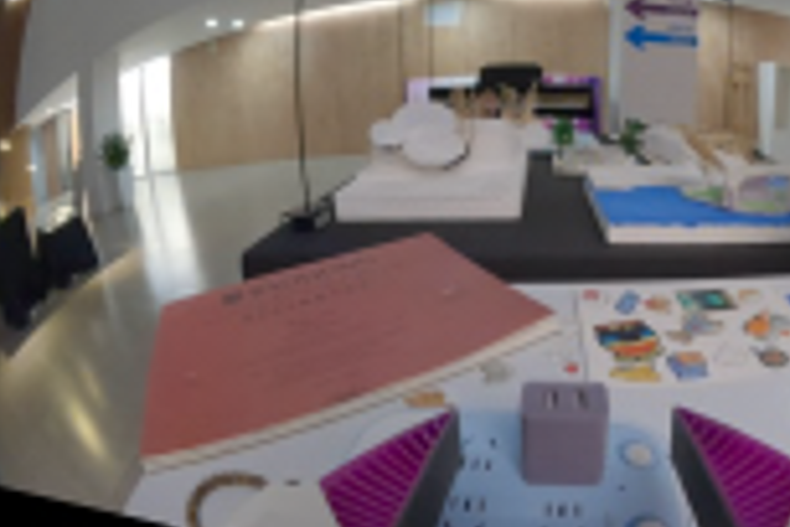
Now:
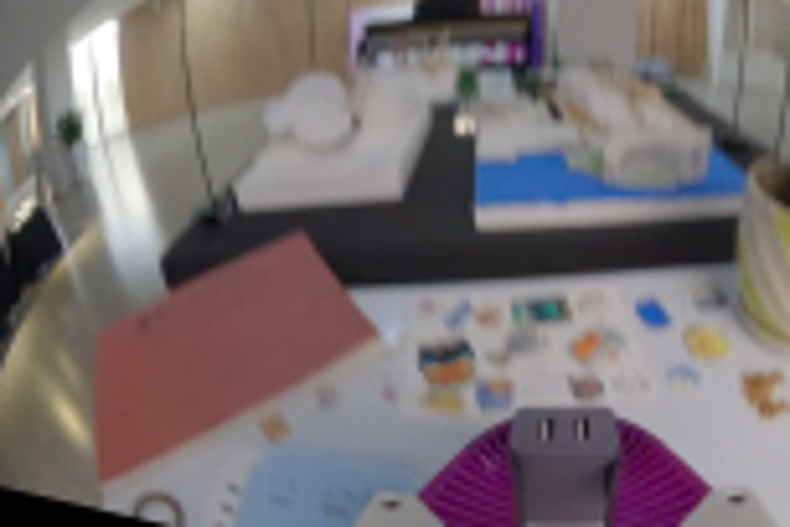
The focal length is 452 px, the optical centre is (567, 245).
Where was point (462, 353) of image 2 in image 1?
[641, 332]
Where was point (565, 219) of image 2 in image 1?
[694, 238]
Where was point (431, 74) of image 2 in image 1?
[520, 125]
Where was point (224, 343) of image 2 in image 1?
[349, 318]
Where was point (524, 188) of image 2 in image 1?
[650, 211]
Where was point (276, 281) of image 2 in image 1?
[409, 268]
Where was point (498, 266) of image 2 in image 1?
[632, 280]
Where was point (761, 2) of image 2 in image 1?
out of view
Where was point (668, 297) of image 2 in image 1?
out of view
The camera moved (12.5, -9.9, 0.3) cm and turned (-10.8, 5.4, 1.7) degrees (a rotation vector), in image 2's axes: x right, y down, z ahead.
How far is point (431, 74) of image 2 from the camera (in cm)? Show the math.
Same point in image 1: (520, 125)
Lens distortion: too large to triangulate
Depth by eye ≈ 127.6 cm
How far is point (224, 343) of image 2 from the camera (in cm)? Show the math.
Same point in image 1: (349, 318)
Lens distortion: too large to triangulate
Depth by eye ≈ 36.0 cm
